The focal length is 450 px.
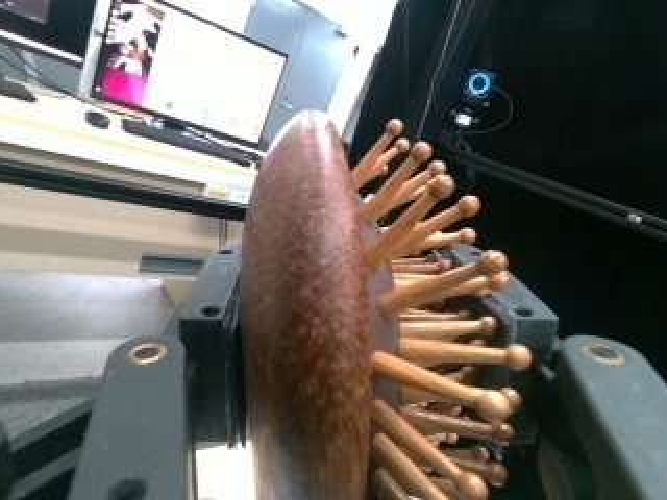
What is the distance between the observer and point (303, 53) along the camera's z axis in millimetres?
4442

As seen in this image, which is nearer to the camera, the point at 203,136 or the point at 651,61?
the point at 651,61

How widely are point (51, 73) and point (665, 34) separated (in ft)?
5.841

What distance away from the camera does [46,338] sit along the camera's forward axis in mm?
1419

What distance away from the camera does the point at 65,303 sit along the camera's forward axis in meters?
1.633

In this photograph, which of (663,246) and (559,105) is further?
(559,105)

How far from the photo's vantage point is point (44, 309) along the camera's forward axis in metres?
1.552

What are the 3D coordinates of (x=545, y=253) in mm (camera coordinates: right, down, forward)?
(547, 8, 1215)

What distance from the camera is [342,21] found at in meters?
4.551

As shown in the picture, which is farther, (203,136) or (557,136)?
(203,136)

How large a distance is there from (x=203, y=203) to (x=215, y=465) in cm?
70.2

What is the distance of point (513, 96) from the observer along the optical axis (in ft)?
4.304

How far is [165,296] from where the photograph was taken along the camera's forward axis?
1.966 m

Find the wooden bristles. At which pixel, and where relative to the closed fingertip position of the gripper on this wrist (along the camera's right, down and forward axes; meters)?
[434, 288], offset (0.018, 0.000, -0.027)

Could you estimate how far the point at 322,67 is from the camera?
461.1 centimetres

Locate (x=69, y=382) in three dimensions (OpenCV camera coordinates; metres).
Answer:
(-0.794, 0.399, 1.300)

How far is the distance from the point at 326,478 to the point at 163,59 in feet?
5.371

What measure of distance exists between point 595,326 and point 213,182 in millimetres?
1063
